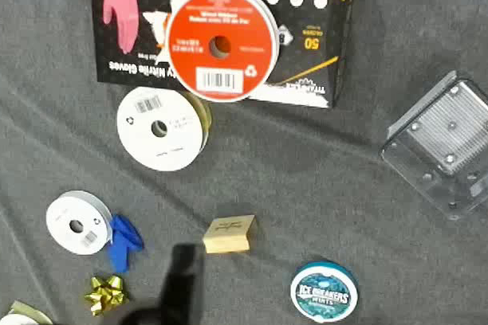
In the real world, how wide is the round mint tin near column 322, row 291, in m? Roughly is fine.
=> 0.08 meters
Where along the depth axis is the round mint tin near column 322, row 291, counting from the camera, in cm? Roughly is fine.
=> 69 centimeters
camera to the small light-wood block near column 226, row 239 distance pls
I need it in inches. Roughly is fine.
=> 26 inches
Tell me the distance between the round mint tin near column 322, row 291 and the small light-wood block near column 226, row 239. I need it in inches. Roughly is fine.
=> 5 inches
